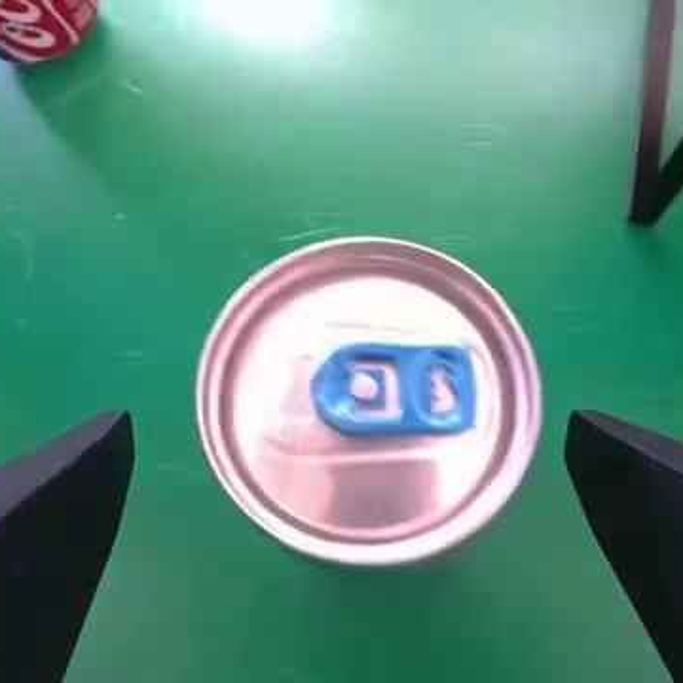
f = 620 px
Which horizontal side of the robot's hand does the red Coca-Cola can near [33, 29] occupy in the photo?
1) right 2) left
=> 2
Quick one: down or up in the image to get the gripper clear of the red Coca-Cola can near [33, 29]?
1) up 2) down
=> 2
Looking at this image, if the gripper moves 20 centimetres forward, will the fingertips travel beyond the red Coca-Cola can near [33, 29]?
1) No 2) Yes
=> 1
